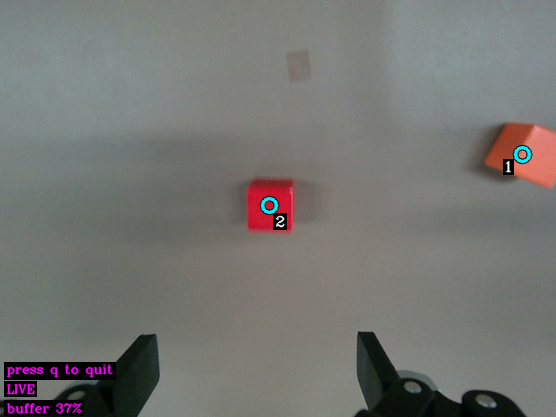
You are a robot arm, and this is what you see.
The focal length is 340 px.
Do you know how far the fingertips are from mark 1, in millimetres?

322

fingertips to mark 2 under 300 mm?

Yep

